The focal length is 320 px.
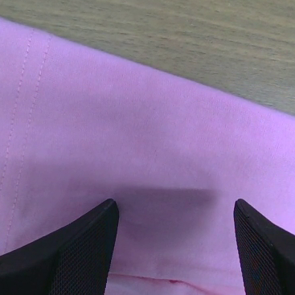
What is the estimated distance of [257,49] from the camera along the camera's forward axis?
15.9 centimetres

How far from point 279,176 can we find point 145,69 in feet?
0.297

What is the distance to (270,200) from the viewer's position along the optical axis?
16.6 cm

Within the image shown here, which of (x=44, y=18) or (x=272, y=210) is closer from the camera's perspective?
(x=44, y=18)

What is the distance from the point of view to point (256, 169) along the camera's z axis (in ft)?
0.534

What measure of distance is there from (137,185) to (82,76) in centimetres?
5.6

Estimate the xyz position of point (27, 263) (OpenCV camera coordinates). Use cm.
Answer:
(-2.9, 2.8, 7.8)

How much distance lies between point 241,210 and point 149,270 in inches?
2.52

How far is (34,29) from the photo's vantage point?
0.472 ft

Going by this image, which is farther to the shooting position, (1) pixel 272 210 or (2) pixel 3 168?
(1) pixel 272 210

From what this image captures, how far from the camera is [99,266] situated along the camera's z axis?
0.118 meters

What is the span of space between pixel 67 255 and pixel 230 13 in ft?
0.436

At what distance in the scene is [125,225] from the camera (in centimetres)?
15.6

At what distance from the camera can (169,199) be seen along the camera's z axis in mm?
158

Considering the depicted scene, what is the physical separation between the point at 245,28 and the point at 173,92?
0.049 meters

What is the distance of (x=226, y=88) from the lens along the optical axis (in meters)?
0.158

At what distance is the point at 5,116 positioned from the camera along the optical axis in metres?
0.144

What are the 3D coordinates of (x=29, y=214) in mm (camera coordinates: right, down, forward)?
(-53, 31, 149)

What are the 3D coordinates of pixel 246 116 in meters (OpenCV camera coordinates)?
(0.051, -0.016, 0.160)
